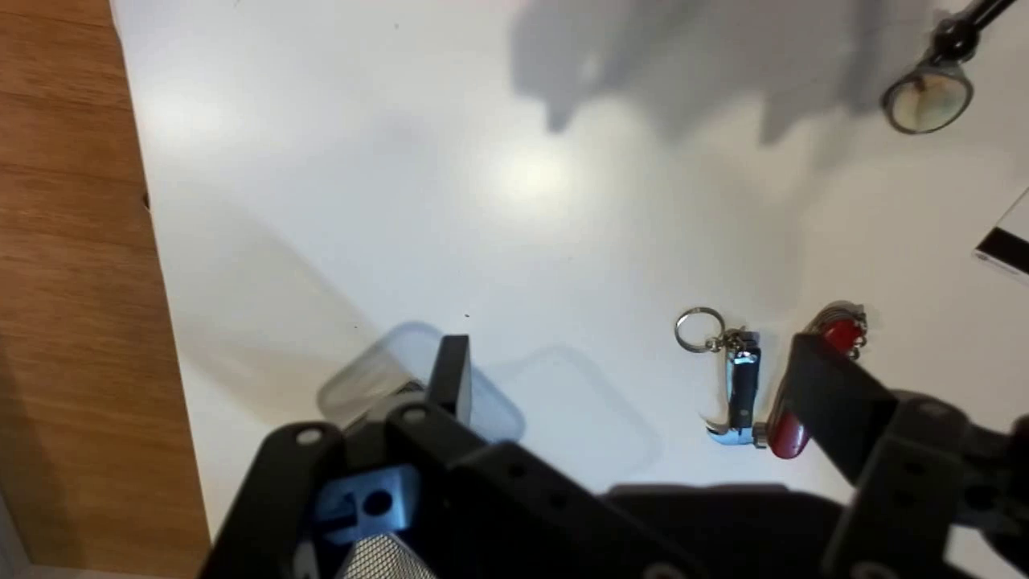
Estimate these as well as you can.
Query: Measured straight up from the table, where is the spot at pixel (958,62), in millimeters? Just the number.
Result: 0
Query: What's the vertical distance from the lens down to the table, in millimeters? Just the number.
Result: 286
